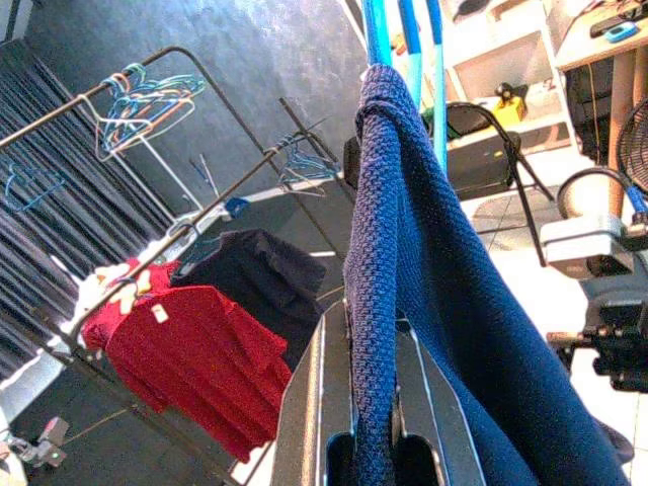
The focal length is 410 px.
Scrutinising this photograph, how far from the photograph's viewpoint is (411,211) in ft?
0.316

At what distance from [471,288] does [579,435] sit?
0.043 meters

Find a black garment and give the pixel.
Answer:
(254, 274)

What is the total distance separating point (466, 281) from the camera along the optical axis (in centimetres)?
9.8

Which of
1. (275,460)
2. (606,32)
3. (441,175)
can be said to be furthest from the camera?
(606,32)

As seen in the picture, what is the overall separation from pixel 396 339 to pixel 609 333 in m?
0.305

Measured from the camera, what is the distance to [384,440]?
68 millimetres

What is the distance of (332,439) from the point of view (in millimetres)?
63

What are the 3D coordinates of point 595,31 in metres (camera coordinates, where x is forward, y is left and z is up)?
(0.960, -0.646, 0.505)

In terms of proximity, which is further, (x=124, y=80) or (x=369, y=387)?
(x=124, y=80)

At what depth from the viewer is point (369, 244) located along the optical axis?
7.8cm

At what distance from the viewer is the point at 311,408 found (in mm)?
67

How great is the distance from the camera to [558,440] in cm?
9.6

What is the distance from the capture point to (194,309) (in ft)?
3.463

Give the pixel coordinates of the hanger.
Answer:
(411, 43)

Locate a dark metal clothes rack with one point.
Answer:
[203, 217]

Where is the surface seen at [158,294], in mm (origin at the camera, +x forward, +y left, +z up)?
(1033, 419, -127)

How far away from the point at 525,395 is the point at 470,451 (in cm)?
4.4

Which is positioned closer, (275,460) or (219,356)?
(275,460)
